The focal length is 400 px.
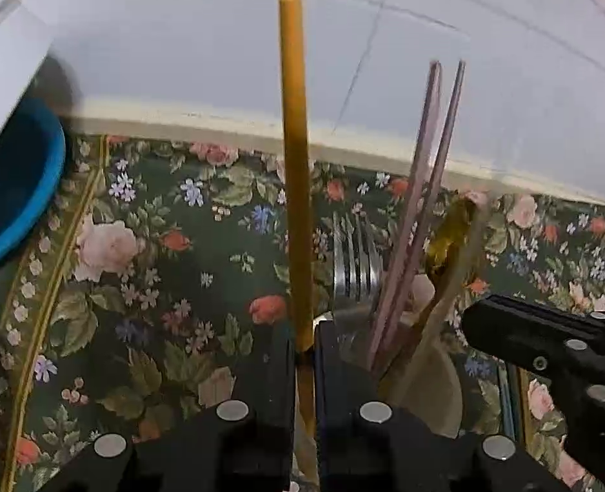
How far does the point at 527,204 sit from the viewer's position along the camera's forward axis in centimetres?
39.2

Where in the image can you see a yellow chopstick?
[295,167]

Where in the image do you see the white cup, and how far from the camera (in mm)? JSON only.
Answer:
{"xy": [435, 387], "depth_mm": 183}

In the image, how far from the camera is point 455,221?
0.601ft

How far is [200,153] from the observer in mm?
326

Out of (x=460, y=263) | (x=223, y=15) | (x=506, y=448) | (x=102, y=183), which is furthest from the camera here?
(x=102, y=183)

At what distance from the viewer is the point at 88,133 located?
12.01 inches

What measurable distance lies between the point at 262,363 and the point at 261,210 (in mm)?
239

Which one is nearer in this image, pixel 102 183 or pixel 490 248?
pixel 102 183

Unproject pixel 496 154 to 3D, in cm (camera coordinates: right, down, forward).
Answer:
(19.7, -9.2, 36.1)

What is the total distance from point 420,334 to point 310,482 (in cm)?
12.2

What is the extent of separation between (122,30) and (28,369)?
25.1 cm

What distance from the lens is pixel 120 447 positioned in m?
0.07

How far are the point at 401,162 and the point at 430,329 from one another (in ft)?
0.68

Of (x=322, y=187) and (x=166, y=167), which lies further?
(x=322, y=187)

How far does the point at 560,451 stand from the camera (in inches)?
10.20

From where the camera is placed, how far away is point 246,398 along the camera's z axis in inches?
3.40

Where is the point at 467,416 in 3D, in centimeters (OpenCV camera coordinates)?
(12.7, 13.2, 26.7)

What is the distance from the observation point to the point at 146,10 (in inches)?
9.21
